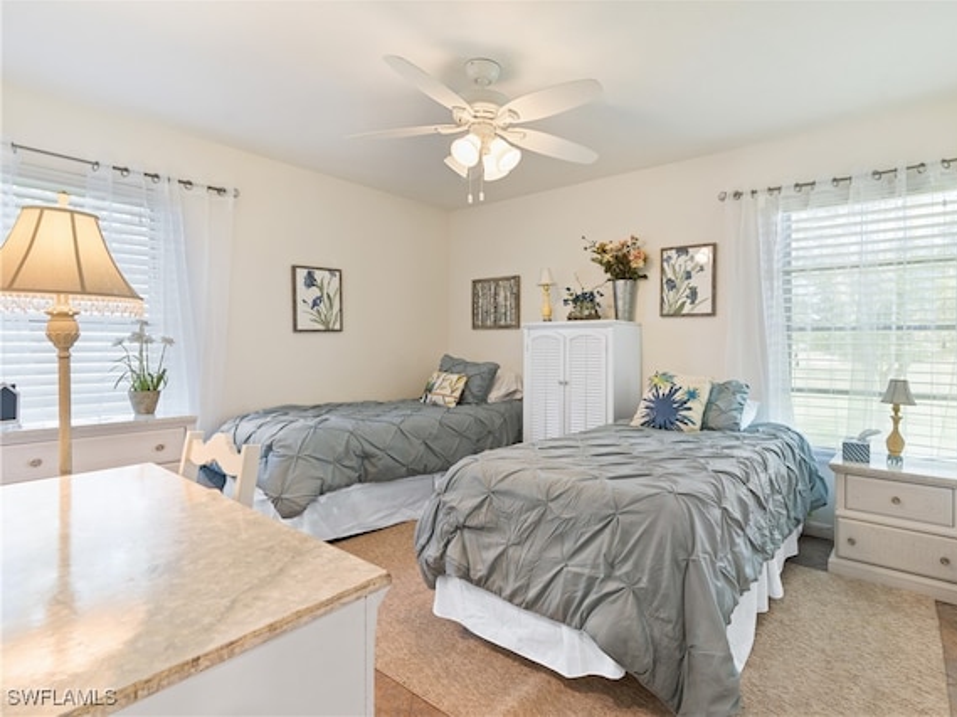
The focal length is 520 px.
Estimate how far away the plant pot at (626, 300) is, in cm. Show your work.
Opposite edges: (625, 279), (625, 321)
True span ≈ 32.6 cm
Span in pixels = 321 − 279 = 42 px
Distance from the camera = focal length × true span / span in pixels = 520 × 32.6 / 42 = 403.6 cm
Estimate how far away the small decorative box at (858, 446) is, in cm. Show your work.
Opposite edges: (842, 460), (880, 432)
True span ≈ 25.5 cm
Span in pixels = √((880 − 842)² + (460 − 432)²) = 47 px
Distance from the camera = focal length × true span / span in pixels = 520 × 25.5 / 47 = 282.1 cm
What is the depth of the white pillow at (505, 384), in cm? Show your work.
Opposite edges: (488, 395), (523, 395)
True span ≈ 30.0 cm
Span in pixels = 523 − 488 = 35 px
Distance from the camera = focal length × true span / span in pixels = 520 × 30.0 / 35 = 445.7 cm
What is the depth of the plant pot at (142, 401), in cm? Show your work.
Opposite edges: (128, 395), (160, 395)
True span ≈ 18.7 cm
Span in pixels = 160 − 128 = 32 px
Distance from the camera = focal length × true span / span in pixels = 520 × 18.7 / 32 = 303.9 cm
